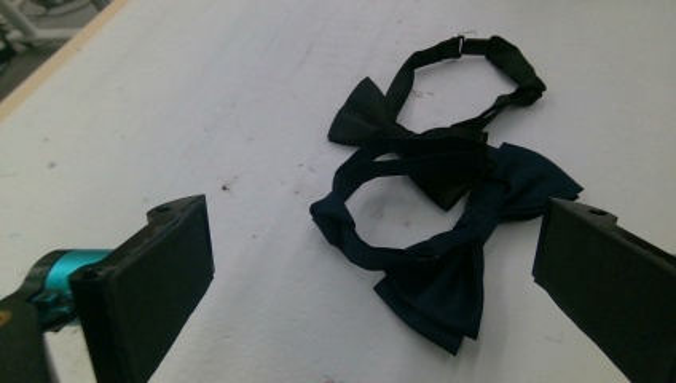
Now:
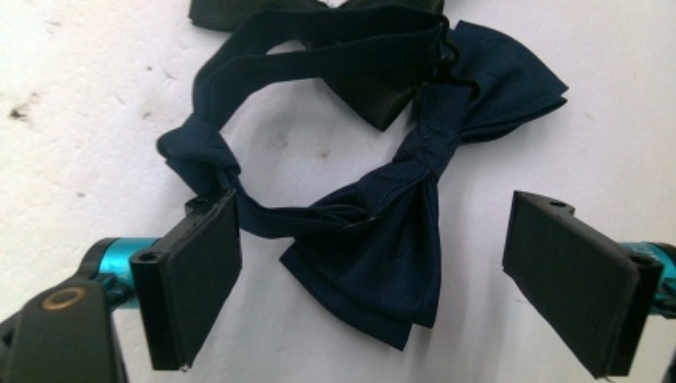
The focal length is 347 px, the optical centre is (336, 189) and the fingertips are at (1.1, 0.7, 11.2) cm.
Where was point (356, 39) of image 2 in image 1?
[431, 153]
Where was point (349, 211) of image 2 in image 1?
[422, 252]
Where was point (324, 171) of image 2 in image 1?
[407, 234]
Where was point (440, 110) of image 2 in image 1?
[485, 198]
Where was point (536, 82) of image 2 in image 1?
[557, 183]
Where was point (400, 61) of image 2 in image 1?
[459, 167]
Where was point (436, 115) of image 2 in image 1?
[482, 201]
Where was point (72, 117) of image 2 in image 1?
[254, 191]
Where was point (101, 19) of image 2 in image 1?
[276, 136]
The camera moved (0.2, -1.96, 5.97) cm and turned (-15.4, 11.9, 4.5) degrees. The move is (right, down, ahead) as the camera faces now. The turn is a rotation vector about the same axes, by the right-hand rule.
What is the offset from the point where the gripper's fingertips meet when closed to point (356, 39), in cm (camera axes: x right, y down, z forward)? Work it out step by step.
In image 1: (431, 153)
Lens distortion: small, but there's too little parallax to triangulate reliably
Estimated depth: about 10.3 cm
Right of the camera = (x - centre x) * depth / focal length = (356 - 336) * 10.3 / 347 = 0.6 cm
Down from the camera = (y - centre y) * depth / focal length = (39 - 189) * 10.3 / 347 = -4.5 cm
From the fingertips = (right, down, depth) - fingertips = (0.6, -4.5, 10.3) - (1.1, 0.7, 11.2) = (-0.5, -5.2, -0.9) cm
If I closed now, would that point be between the fingertips? no
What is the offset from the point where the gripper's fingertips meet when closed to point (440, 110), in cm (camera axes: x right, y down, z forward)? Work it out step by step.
In image 1: (485, 198)
Lens distortion: small
With the camera's turn undone = (485, 198) rotated by (15.4, -11.9, -4.5) degrees = (405, 97)
Parallax in x = 405 - 440 = -35 px
Pixels from centre = 405 - 336 = 69 px
Depth = (focal length * move right - pixels from centre * move ahead) / parallax = (347 * 0.2 - 69 * 5.97) / (-35) = (69.4 - 411.93) / (-35) = -342.53 / (-35) = 9.8 cm
Right of the camera = (x - centre x) * depth / focal length = (440 - 336) * 9.8 / 347 = 2.9 cm
Down from the camera = (y - centre y) * depth / focal length = (110 - 189) * 9.8 / 347 = -2.2 cm
From the fingertips = (right, down, depth) - fingertips = (2.9, -2.2, 9.8) - (1.1, 0.7, 11.2) = (1.8, -2.9, -1.4) cm
If I closed now, would that point be between the fingertips? no
